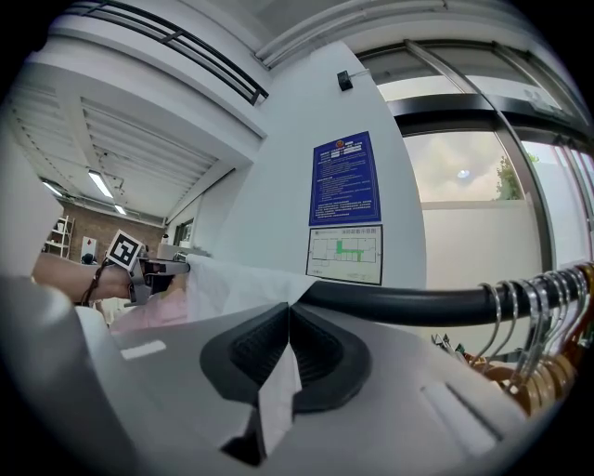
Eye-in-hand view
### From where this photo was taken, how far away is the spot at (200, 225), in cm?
I'd say 165.5 cm.

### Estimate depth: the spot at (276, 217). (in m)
It's roughly 0.773 m from the lens.

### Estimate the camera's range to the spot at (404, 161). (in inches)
Close to 16.8 in.

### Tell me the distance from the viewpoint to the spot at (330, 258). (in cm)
Depth: 53.5 cm.

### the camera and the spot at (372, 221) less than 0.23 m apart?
no

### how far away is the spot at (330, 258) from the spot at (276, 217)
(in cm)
Straight line: 39.3 cm.

